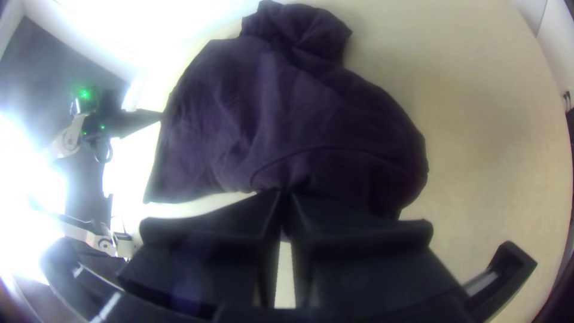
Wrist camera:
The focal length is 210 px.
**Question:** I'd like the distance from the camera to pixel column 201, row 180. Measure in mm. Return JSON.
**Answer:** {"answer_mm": 321}

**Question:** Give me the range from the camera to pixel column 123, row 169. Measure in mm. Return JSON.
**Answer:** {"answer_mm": 572}

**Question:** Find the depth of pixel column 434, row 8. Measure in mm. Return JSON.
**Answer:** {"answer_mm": 234}

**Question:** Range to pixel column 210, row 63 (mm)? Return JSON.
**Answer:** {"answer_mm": 383}

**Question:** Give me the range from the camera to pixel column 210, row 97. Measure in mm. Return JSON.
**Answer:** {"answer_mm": 358}

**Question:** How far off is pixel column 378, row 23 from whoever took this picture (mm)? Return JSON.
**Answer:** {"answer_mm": 278}

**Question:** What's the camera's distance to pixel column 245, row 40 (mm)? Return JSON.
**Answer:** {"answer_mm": 365}

